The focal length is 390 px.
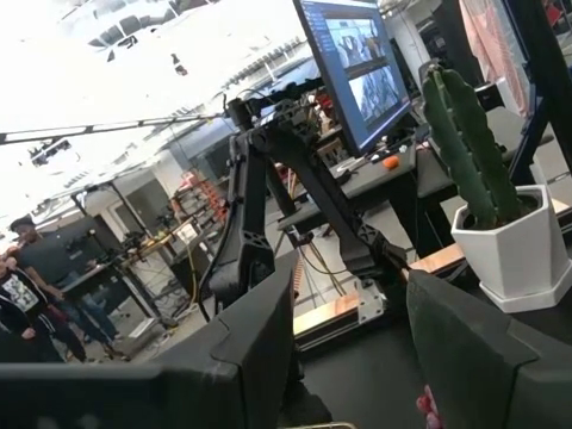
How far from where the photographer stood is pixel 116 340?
404.1cm

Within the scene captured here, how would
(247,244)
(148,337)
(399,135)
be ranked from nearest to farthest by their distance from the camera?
(247,244), (399,135), (148,337)

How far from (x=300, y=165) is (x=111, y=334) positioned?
13.430ft

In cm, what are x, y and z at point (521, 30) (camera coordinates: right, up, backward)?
(33.9, 26.5, -52.7)

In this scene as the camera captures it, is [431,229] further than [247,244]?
Yes

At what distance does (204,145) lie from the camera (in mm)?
5067

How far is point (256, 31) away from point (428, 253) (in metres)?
4.259

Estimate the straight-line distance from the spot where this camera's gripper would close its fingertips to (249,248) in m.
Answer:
0.353

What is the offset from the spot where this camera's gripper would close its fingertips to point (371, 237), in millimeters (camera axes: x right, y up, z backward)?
(124, -19, -526)

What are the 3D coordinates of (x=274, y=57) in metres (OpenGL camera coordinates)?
(-0.128, 1.893, -4.697)

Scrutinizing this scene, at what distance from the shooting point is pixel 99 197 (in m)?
4.776

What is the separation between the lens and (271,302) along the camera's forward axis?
0.272 feet

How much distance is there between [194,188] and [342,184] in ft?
13.498

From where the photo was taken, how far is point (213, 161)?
510.2 centimetres

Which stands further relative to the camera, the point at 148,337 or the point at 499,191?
the point at 148,337

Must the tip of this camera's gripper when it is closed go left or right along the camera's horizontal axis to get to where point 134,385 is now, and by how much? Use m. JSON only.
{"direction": "left", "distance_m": 0.033}

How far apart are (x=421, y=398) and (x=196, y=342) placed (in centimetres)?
46.3

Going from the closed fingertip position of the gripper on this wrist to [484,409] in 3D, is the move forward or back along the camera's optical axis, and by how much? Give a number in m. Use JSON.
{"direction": "back", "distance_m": 0.045}

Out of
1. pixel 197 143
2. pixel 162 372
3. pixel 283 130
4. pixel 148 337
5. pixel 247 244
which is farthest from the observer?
pixel 197 143

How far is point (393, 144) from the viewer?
135.9 cm

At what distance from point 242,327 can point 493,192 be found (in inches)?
20.15

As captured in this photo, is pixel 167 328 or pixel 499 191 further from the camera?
pixel 167 328

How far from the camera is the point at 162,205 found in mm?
5006

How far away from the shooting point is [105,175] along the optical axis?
4826 mm

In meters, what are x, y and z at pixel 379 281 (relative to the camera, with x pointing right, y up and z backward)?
(0.168, -0.121, -0.680)

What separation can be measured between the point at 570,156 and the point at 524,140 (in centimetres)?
7.4

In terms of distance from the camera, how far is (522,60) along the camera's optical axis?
0.554 meters
